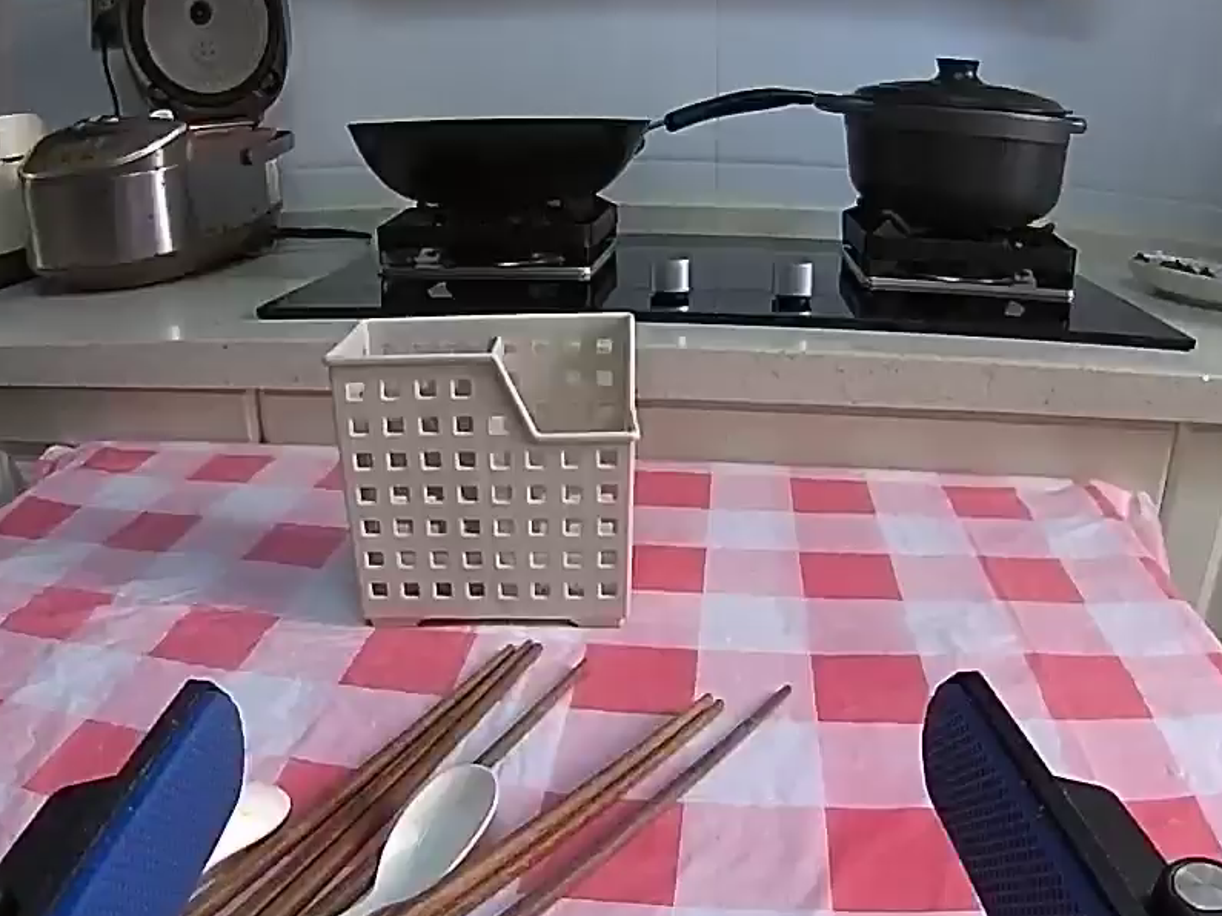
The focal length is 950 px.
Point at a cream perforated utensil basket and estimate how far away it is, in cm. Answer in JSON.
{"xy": [488, 435], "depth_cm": 45.0}
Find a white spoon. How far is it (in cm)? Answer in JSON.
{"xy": [444, 818], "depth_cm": 33.4}
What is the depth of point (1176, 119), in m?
1.072
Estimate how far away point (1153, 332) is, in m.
0.711
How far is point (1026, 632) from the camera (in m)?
0.467
